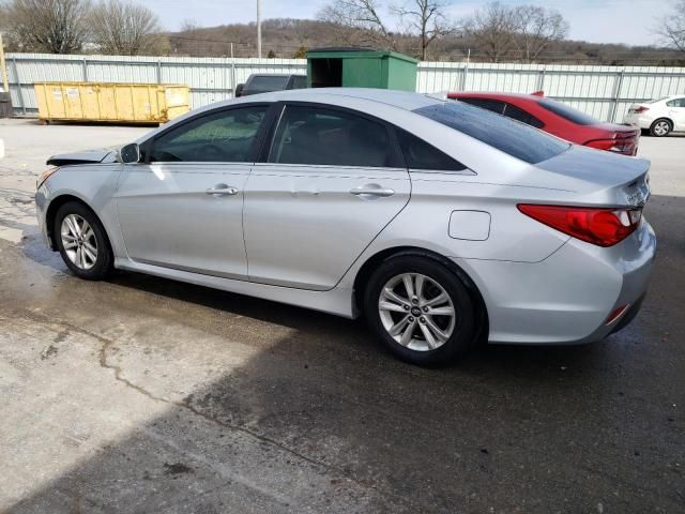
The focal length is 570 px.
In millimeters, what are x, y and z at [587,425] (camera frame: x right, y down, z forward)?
(1236, 852, 2865)

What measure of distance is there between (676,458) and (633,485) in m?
0.34

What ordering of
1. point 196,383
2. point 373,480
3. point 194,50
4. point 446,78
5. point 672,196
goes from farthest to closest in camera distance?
point 194,50
point 446,78
point 672,196
point 196,383
point 373,480

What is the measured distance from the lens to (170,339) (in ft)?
12.5

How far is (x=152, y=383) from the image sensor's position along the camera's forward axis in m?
3.24

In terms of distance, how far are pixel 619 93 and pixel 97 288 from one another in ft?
79.5

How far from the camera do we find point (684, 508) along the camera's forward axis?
230 centimetres

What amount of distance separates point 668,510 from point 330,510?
4.47 ft

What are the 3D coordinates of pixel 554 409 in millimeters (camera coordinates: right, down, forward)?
(1127, 809, 3008)

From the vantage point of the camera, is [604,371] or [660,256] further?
[660,256]

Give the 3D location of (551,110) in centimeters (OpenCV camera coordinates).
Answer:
(280, -196, 759)

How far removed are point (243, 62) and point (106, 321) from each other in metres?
21.9

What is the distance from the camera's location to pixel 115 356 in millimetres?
3566

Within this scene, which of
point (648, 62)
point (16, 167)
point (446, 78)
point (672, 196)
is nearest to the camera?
point (672, 196)

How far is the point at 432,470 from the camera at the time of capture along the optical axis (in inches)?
99.3

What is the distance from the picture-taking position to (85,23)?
1694 inches

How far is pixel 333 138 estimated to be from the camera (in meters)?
3.59

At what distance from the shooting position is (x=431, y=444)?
8.86ft

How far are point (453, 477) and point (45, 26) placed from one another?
4772 centimetres

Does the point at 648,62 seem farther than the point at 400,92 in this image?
Yes

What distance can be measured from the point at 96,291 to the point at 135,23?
4911cm

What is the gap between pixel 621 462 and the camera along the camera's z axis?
259 cm

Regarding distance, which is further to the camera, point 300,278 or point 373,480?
point 300,278
